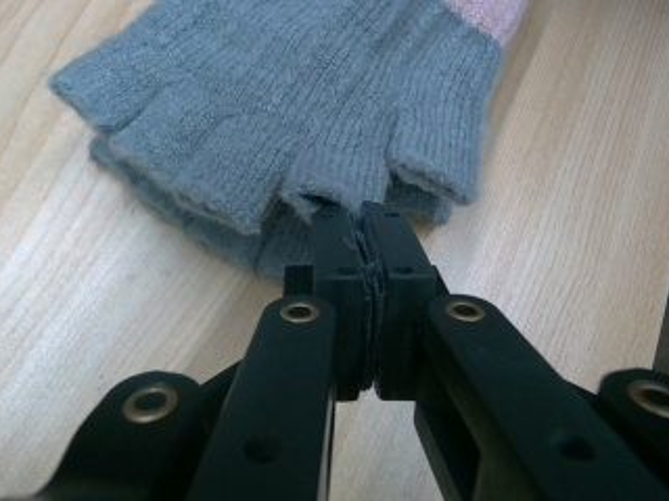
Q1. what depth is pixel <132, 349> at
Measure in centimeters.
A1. 13.4cm

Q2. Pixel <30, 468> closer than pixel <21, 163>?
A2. Yep

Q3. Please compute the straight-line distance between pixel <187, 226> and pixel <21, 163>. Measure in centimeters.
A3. 6.1cm

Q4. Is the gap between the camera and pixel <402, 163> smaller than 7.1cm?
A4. Nope

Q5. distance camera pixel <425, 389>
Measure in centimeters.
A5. 8.1cm

